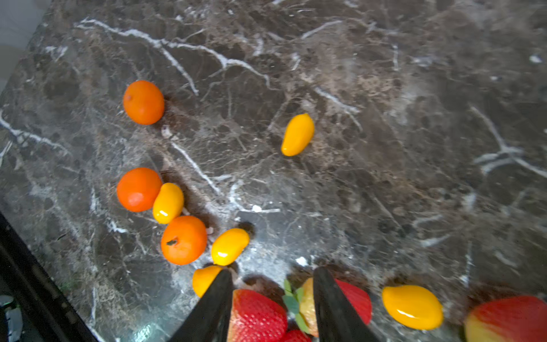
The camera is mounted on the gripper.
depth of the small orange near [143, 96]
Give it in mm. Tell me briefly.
About 204 millimetres from the camera.
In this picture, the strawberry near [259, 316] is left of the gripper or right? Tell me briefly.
From what I can see, left.
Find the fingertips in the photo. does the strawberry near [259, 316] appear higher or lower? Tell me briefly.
In the photo, the strawberry near [259, 316] appears lower than the fingertips.
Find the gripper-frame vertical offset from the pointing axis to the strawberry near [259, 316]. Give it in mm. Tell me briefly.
The gripper should go 88 millimetres down.
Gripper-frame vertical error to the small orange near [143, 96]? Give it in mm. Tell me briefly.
It's 61 millimetres up in the gripper's frame.
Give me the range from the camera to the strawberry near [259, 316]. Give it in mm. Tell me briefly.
Close to 161 millimetres.
